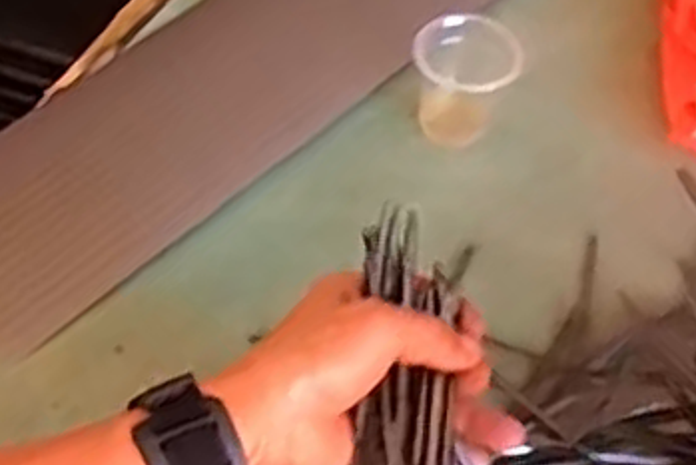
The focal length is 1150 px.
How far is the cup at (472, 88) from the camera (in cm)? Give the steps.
Opposite edges: (463, 13), (463, 147)
Physical size ≈ 8.1 cm
Size in pixels = 147 − 13 = 134 px
Depth = focal length × physical size / size in pixels = 1150 × 8.1 / 134 = 69.5 cm
